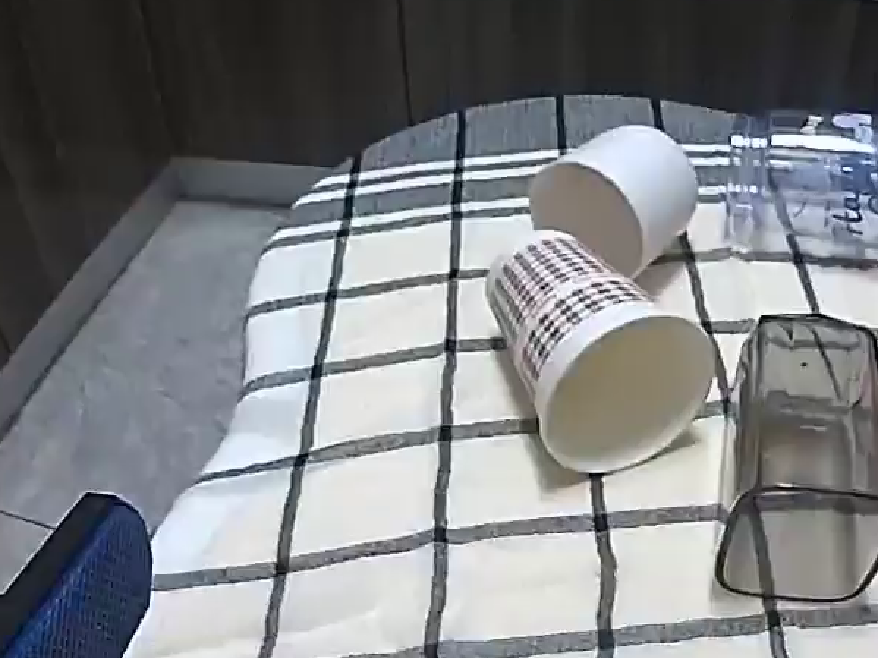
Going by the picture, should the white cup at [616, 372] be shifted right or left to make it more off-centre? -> Right
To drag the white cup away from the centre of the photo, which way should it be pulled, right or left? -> Right
